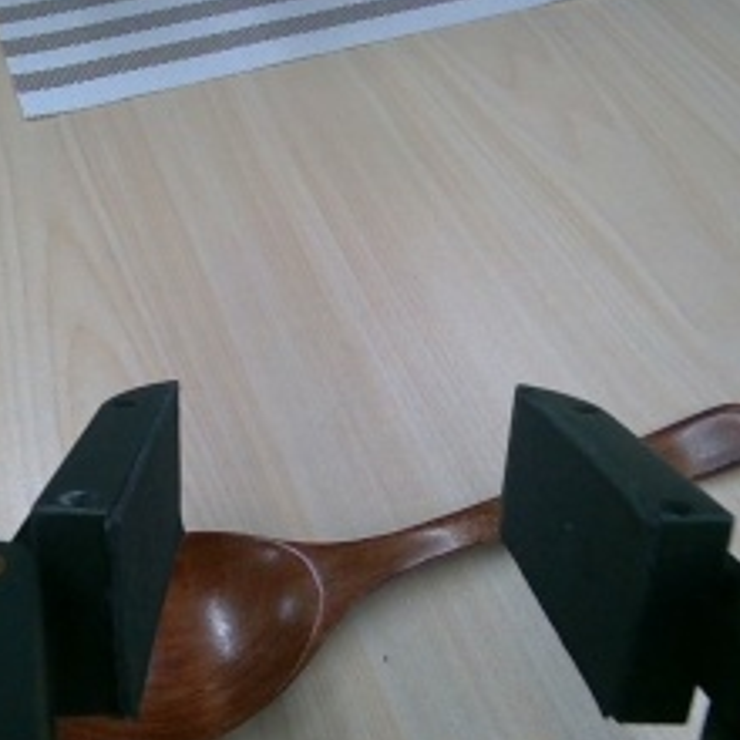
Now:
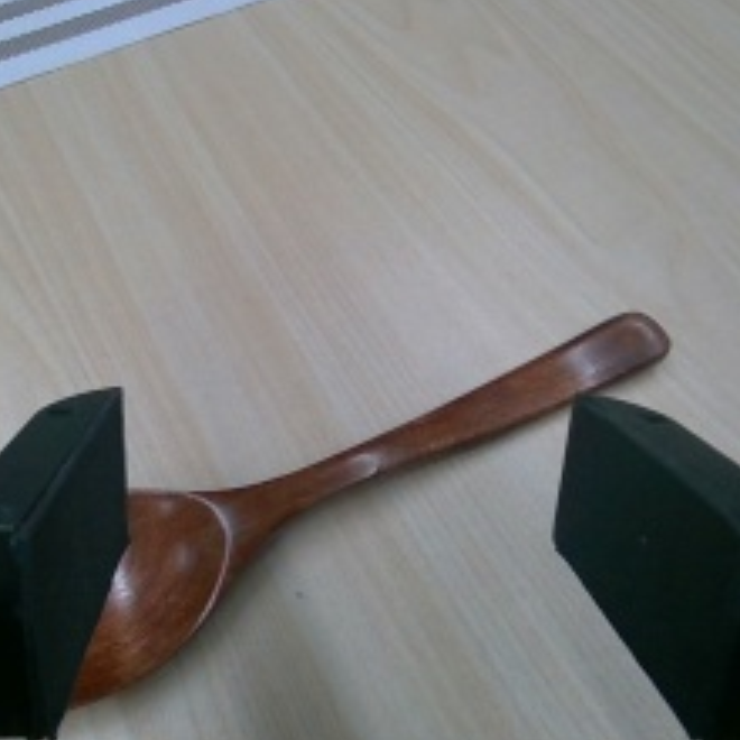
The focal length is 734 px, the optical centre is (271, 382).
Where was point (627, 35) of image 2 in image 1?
[734, 118]
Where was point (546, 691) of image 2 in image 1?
out of view
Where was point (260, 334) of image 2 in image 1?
[356, 383]
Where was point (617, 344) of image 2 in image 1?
[718, 436]
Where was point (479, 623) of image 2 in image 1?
[568, 710]
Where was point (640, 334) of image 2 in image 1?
out of view
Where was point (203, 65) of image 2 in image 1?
[308, 103]
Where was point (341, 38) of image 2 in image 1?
[447, 90]
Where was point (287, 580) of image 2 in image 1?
[374, 642]
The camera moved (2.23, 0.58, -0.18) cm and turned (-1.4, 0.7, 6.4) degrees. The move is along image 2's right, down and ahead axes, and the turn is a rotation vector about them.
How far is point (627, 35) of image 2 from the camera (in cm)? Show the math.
Same point in image 1: (734, 118)
Lens distortion: small
Without the rotation = (734, 118) rotated by (1.4, -0.7, -6.4) degrees = (693, 50)
Disparity in x = 693 - 627 = 66 px
Pixels from centre = 693 - 271 = 422 px
Depth = (focal length * move right - pixels from centre * move ahead) / disparity = (734 * 2.23 - 422 * (-0.18)) / 66 = (1636.82 - (-75.96)) / 66 = 1712.78 / 66 = 26.0 cm
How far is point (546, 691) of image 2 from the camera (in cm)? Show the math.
Same point in image 1: out of view, so can't triangulate
Depth ~ 14.4 cm
